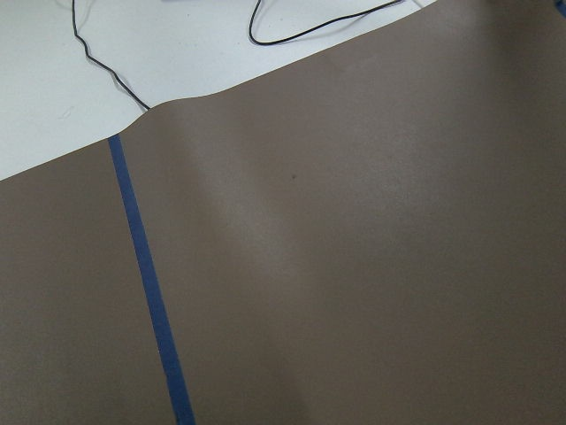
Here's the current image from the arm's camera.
> Tell me how far into the scene the spot at pixel <372, 224> sits, measured from the camera.
27.5 centimetres
> Which of the spot at pixel <414, 260> or the spot at pixel <422, 381> is the shorter distance from the camera?
the spot at pixel <422, 381>
> Which is further off, the spot at pixel <144, 88> or the spot at pixel <136, 333>?
the spot at pixel <144, 88>
> What's the depth to the spot at pixel <131, 355>?
25.2 centimetres
> Estimate how far from the lens the spot at pixel <139, 198> is.
31.4 centimetres
> Find the distance between the spot at pixel <372, 224> and the spot at pixel <422, 381>.
10.0 centimetres
> What distance separates the spot at pixel <131, 355> from the spot at pixel <144, 88>?
40.0 centimetres
